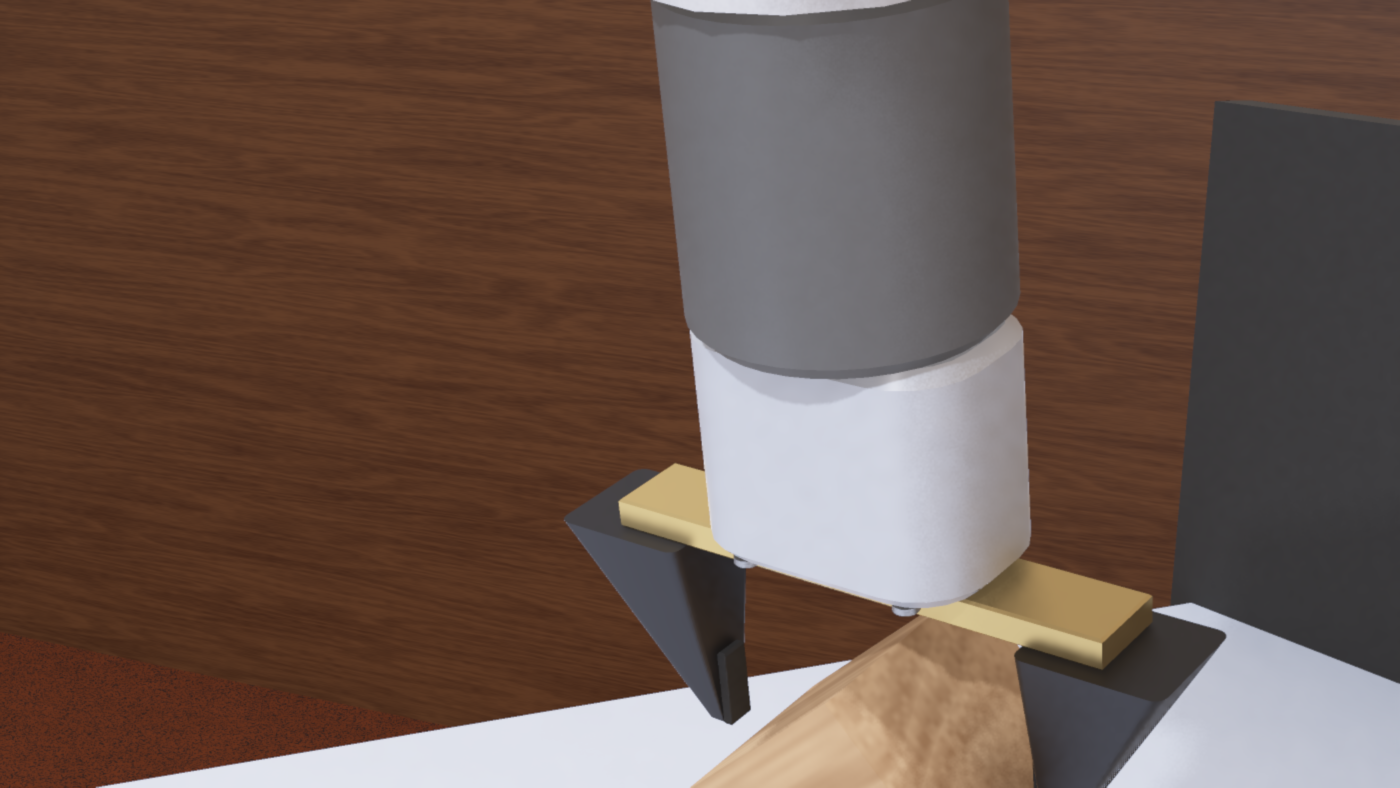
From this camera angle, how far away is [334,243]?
3.29 metres

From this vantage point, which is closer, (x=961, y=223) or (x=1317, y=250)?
(x=961, y=223)

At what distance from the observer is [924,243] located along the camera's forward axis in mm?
361

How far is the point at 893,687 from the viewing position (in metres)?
0.41

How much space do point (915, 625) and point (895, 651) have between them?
1.4 centimetres

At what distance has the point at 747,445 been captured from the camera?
0.40 metres

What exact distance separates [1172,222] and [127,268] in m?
1.57

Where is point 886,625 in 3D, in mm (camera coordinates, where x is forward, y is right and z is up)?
(3038, 245, -304)

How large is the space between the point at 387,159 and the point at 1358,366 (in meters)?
2.47

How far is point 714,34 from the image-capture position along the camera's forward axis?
351 millimetres

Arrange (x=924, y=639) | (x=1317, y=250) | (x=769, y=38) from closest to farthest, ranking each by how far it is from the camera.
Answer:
(x=769, y=38) → (x=924, y=639) → (x=1317, y=250)

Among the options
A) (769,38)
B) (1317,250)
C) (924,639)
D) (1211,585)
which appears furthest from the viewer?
(1211,585)

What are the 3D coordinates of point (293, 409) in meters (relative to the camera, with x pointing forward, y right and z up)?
(3.372, -0.592, -0.023)

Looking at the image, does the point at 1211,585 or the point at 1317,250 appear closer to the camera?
the point at 1317,250

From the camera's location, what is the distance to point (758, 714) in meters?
0.81

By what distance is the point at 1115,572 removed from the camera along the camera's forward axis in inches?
113.94

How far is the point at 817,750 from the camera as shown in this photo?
40.8 centimetres

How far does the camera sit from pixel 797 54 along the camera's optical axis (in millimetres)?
346

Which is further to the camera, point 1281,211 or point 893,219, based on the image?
point 1281,211

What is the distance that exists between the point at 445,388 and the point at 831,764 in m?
2.88

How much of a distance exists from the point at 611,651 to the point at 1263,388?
2.35 meters

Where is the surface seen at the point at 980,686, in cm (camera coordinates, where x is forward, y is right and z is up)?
(42.3, 5.1, -5.4)

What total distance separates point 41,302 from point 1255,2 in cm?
187.8
